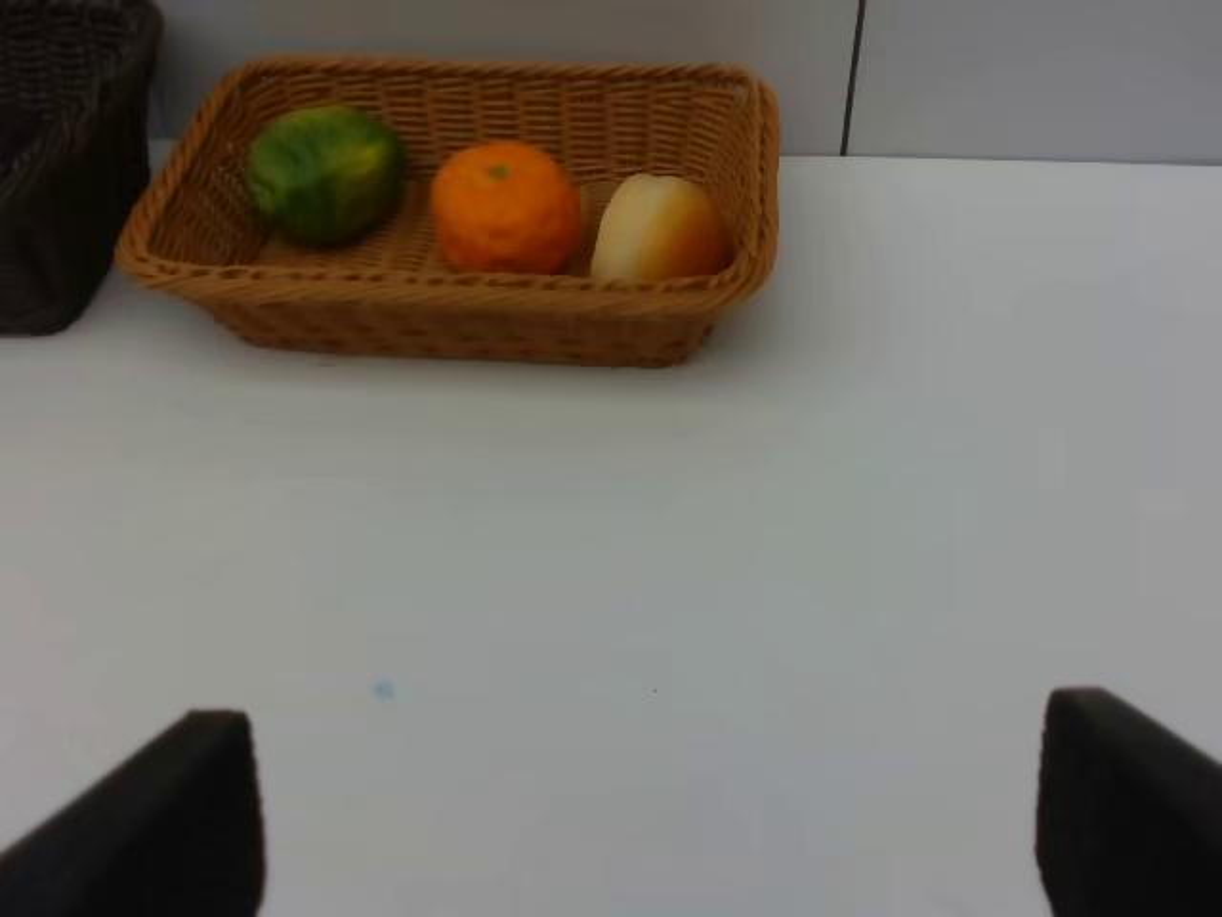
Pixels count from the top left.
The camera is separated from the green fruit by 0.56 metres.
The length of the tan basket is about 0.30 metres.
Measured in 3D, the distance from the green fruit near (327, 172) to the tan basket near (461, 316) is 0.11 metres.
